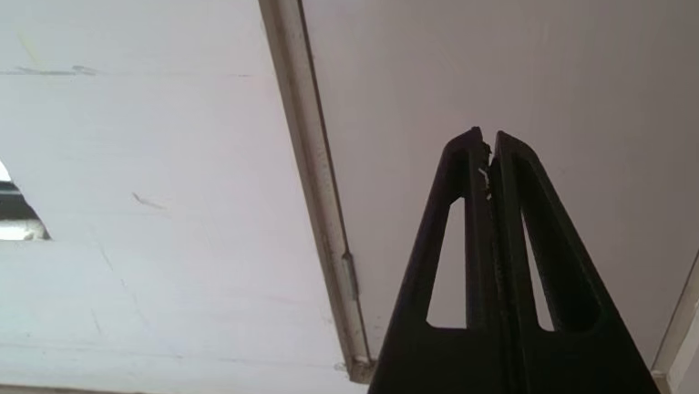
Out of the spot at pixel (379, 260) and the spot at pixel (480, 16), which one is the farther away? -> My answer is the spot at pixel (379, 260).
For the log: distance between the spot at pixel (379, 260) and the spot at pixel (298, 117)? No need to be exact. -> Straight line: 27 cm.
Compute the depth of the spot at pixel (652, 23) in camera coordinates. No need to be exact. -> About 56 cm.
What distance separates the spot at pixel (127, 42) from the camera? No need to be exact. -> 66 cm from the camera.
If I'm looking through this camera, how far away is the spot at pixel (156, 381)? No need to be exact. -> The depth is 117 cm.
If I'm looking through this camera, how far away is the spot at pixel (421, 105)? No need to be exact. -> Roughly 68 cm from the viewpoint.
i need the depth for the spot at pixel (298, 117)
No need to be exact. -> The spot at pixel (298, 117) sits about 72 cm away.
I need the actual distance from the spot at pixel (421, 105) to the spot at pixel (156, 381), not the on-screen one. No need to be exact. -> Roughly 80 cm in a straight line.
